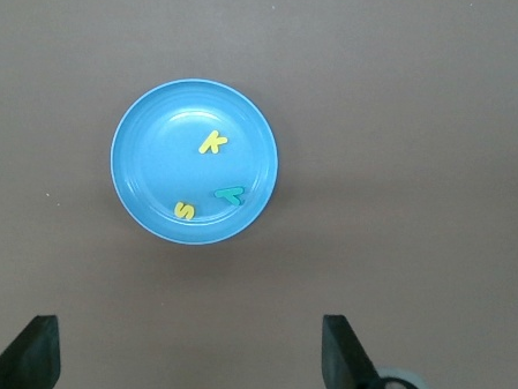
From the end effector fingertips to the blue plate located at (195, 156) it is three hundred eighty-six millimetres.
